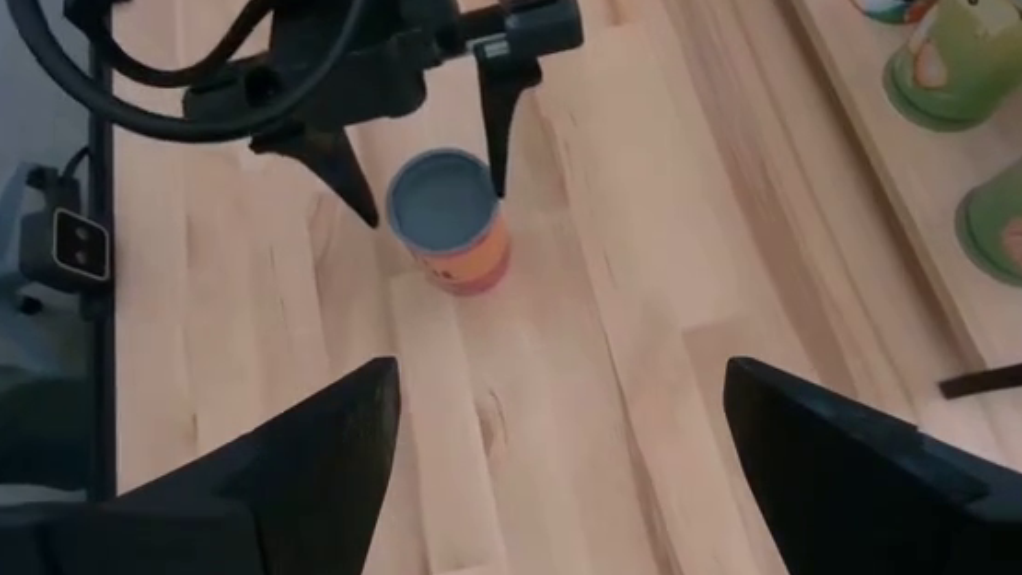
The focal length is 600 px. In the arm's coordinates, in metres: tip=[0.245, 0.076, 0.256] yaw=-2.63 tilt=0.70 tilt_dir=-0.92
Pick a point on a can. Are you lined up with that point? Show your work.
Can: at (1021, 6)
Going straight down, the gripper lands at: (583, 455)
Gap right in the picture ≈ 0.209 m
Gap up in the picture ≈ 0.193 m
Picture right, in the arm's axes = (cos(yaw), sin(yaw)) = (cos(-2.63), sin(-2.63)) = (-0.872, -0.490)
Picture up, in the arm's axes = (-sin(yaw), cos(yaw)) = (0.490, -0.872)
Move = gap right × picture right + gap up × picture up = 0.209 × (-0.872, -0.490) + 0.193 × (0.490, -0.872) = (-0.088, -0.271) m
Goal = tip + move = (0.245, 0.076) + (-0.088, -0.271) = (0.157, -0.195) m
Distance to move = √((-0.088)² + (-0.271)²) = 0.285 m
Lined up (within 0.02 m)? 0.285 ≥ 0.02, so no
